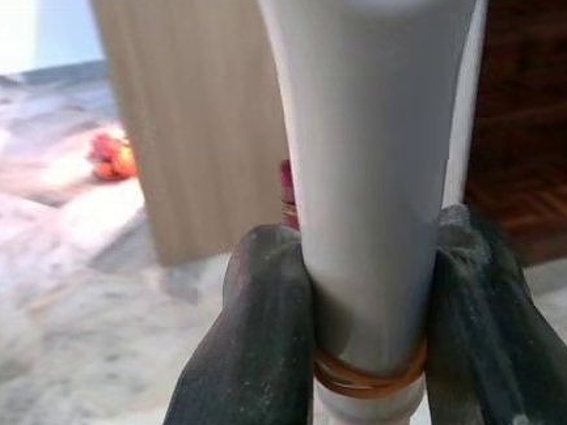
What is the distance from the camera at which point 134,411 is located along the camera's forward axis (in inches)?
41.55

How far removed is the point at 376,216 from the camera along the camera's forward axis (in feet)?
0.228

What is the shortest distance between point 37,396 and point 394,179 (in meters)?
1.223

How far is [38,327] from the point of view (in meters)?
1.296

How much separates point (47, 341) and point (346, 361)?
4.296ft

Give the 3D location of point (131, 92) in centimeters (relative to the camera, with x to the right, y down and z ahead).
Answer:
(-32.2, -25.8, 118.2)

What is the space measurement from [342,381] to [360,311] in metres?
0.017

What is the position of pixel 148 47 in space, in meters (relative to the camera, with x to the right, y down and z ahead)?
(-0.276, -0.341, 1.137)

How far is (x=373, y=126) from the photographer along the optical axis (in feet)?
0.204

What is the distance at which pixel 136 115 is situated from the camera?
1.213 metres

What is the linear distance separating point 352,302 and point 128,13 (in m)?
1.139

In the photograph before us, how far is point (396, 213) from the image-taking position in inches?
2.75

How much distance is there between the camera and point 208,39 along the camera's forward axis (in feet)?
3.788

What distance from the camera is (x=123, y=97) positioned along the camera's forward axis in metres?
1.185

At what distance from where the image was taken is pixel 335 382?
3.49 inches

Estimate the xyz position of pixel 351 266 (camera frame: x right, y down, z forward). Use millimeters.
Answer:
(10, 7, 74)
